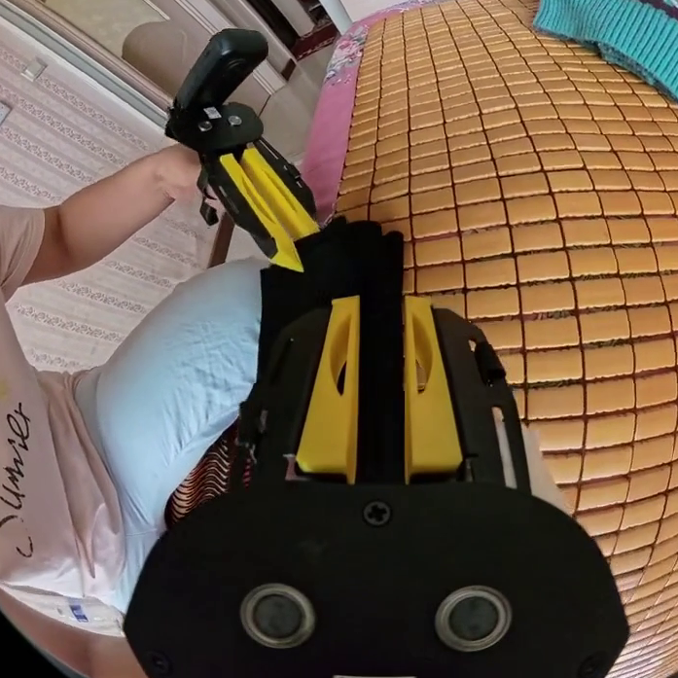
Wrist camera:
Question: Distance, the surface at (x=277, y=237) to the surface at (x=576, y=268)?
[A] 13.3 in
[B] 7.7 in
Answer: B

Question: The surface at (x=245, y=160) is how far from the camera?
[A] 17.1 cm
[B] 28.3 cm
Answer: A

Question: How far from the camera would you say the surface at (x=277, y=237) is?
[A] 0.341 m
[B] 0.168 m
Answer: B

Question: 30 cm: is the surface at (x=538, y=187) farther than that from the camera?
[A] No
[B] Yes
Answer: A

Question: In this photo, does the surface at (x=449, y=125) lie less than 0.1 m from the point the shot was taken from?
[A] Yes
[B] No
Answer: B

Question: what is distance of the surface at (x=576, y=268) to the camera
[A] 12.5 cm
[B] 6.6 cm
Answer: A

